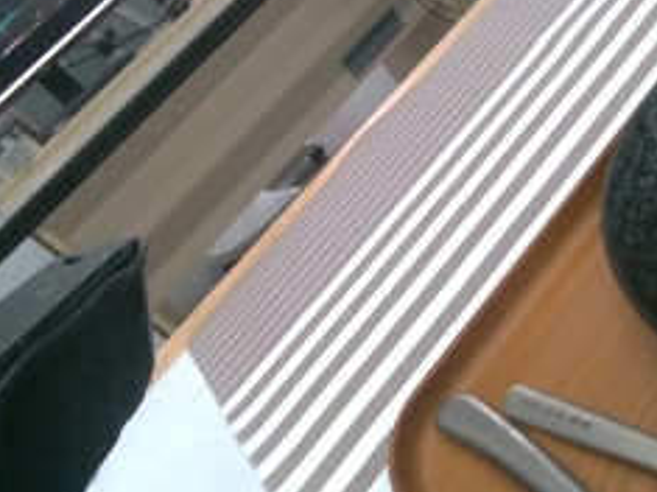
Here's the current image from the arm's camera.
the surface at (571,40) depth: 36.9 cm
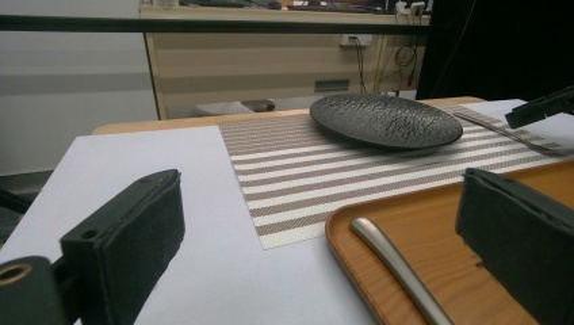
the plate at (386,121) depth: 43.7 cm
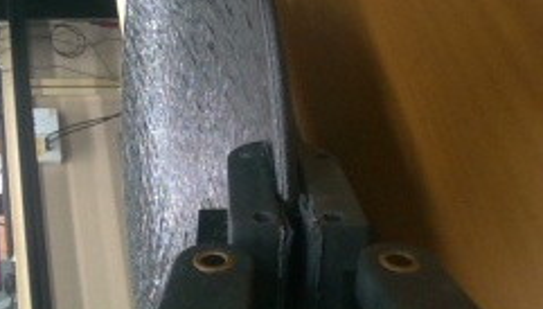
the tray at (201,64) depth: 18.9 cm
